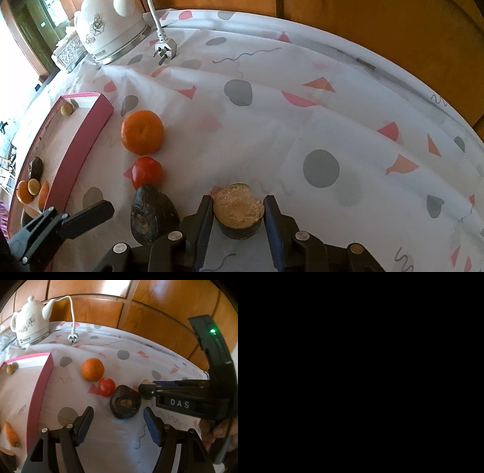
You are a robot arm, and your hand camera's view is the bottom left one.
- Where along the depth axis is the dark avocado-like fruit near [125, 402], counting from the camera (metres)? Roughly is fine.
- about 0.12 metres
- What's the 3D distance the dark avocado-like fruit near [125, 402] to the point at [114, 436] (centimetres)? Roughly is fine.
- about 5 centimetres
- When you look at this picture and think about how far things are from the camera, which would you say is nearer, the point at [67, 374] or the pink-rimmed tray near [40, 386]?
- the pink-rimmed tray near [40, 386]
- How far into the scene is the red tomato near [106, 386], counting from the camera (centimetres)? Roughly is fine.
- about 14 centimetres
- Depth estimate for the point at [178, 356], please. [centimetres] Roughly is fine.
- about 35 centimetres
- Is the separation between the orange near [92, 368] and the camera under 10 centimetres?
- no
